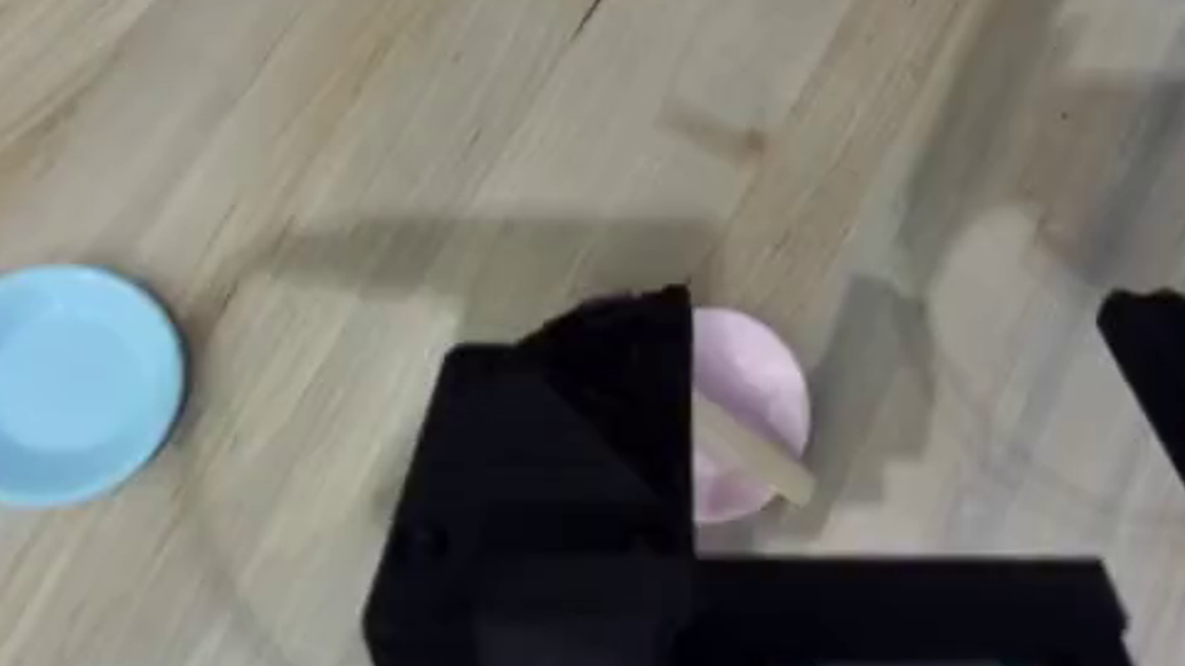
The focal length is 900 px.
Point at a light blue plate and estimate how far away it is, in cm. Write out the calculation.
Location: (55, 361)
Opposite edges: (51, 267), (51, 504)
Size in pixels = 504 − 267 = 237 px
Real size ≈ 7.8 cm
Distance from the camera = focal length × real size / size in pixels = 900 × 7.8 / 237 = 29.6 cm
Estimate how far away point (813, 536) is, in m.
0.353
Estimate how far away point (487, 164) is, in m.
0.346
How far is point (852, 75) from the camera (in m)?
0.380
